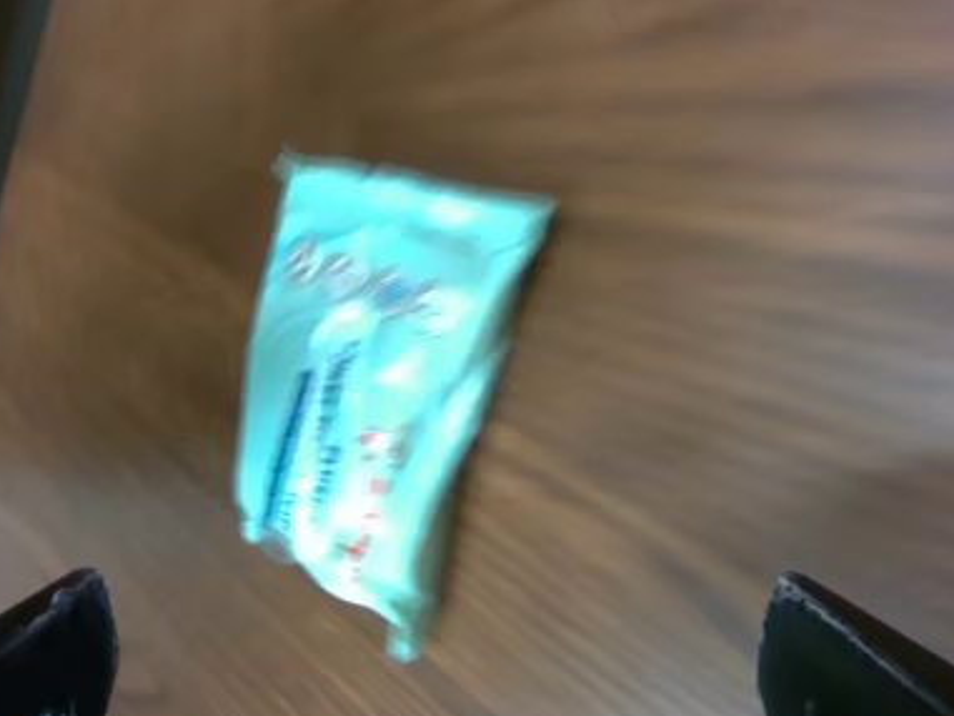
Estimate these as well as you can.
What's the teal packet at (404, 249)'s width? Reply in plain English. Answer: roughly 6.8 centimetres
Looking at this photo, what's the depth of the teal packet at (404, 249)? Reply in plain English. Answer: It's roughly 21.9 centimetres from the lens.
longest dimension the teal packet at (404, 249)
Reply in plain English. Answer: Approximately 11.2 centimetres.
